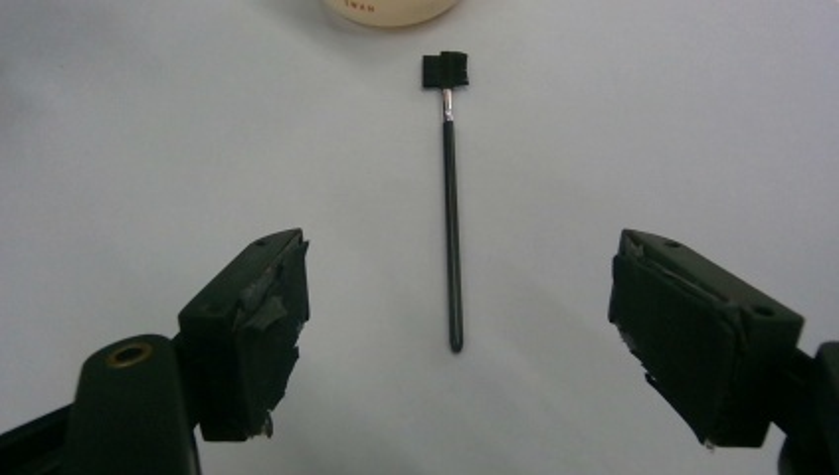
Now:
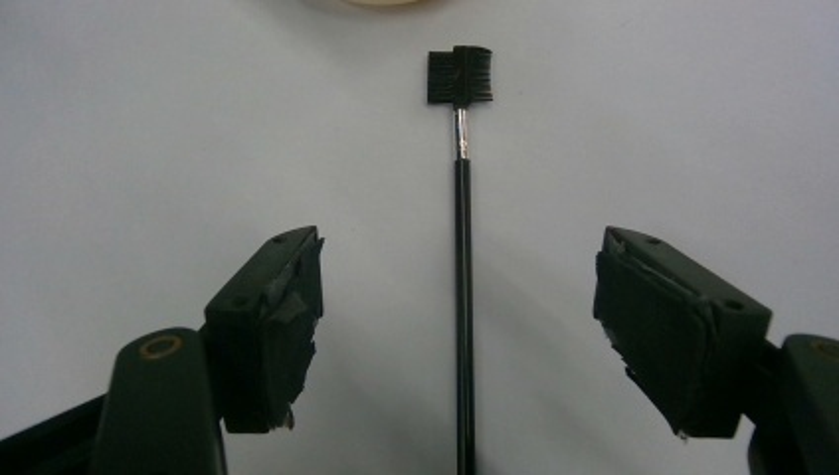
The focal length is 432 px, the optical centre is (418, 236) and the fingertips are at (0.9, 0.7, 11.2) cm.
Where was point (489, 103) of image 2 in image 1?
[467, 87]
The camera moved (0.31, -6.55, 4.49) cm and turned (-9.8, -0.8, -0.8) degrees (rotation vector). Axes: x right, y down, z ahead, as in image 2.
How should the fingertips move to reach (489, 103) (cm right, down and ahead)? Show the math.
Match in image 1: (467, 87)
Lens distortion: small
Corrected for the turn = (467, 87) rotated by (9.8, 0.8, 0.8) degrees = (480, -1)
Shift in y = -1 - 103 = -104 px
Pixels from centre = -1 - 236 = -237 px
Depth = (focal length * move down - pixels from centre * move ahead) / shift = (432 * (-6.55) - (-237) * 4.49) / (-104) = (-2829.6 - (-1064.13)) / (-104) = -1765.47 / (-104) = 17.0 cm
Right of the camera = (x - centre x) * depth / focal length = (489 - 418) * 17.0 / 432 = 2.8 cm
Down from the camera = (y - centre y) * depth / focal length = (103 - 236) * 17.0 / 432 = -5.2 cm
From the fingertips = (right, down, depth) - fingertips = (2.8, -5.2, 17.0) - (0.9, 0.7, 11.2) = (1.9, -5.9, 5.8) cm
Between the fingers? no
